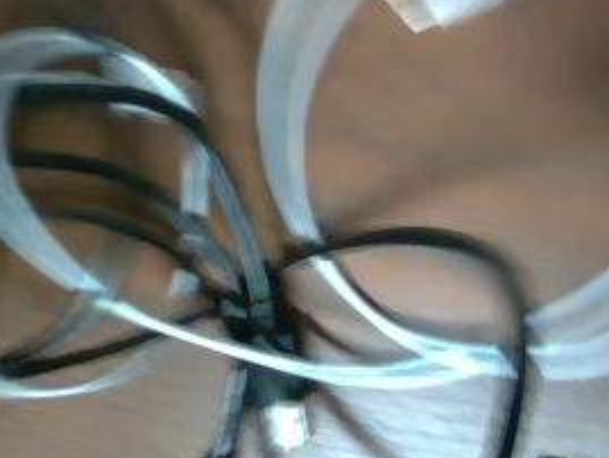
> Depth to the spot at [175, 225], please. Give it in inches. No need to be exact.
9 inches.
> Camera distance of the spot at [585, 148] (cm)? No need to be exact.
17 centimetres.
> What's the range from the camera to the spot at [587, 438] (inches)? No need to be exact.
7 inches.
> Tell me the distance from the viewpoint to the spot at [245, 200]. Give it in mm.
210 millimetres.
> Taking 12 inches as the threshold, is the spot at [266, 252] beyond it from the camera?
No.
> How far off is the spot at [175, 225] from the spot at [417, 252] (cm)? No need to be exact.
8 centimetres.
